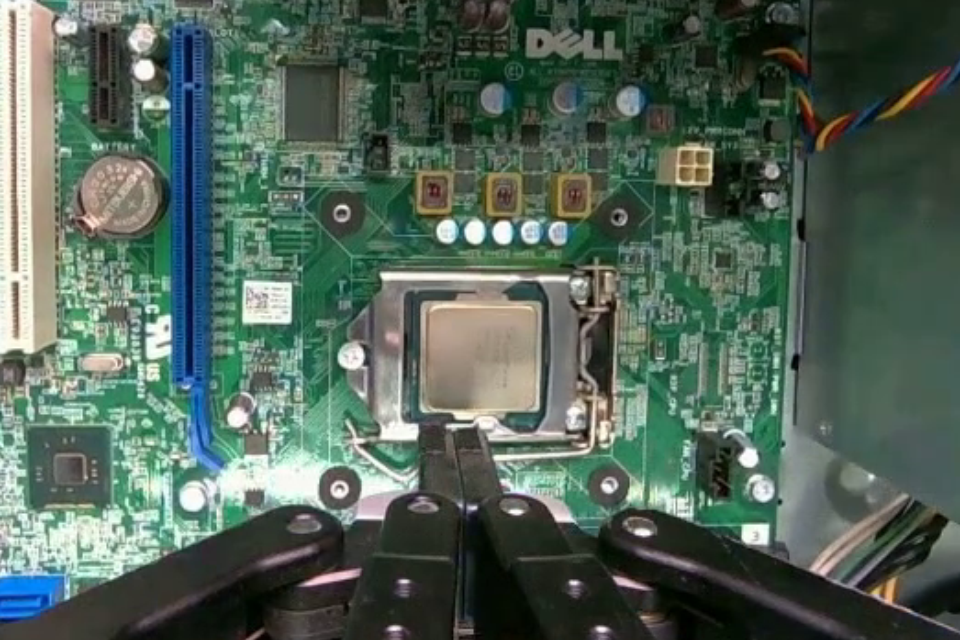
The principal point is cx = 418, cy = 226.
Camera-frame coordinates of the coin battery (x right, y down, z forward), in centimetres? [-7.6, -0.9, 18.5]
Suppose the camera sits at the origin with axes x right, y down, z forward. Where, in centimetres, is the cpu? [1.7, 3.5, 19.3]
